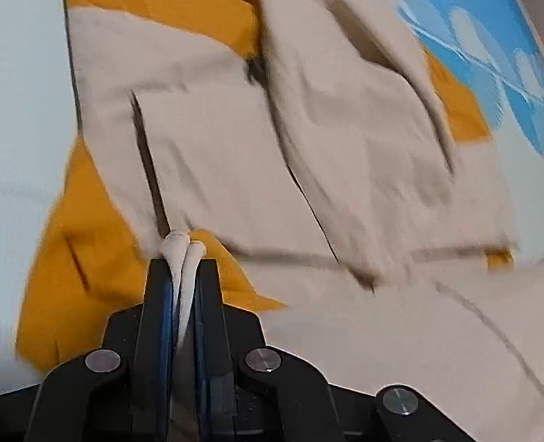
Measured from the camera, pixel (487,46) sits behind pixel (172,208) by 55.4 cm.
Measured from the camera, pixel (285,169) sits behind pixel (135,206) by 5.2 cm.
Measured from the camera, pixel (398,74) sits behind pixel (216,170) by 9.3 cm.
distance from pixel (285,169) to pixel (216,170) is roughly 5.7 cm
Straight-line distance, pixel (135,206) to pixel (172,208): 2.6 cm.
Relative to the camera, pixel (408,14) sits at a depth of 66.4 cm.
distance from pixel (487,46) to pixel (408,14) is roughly 32.3 cm
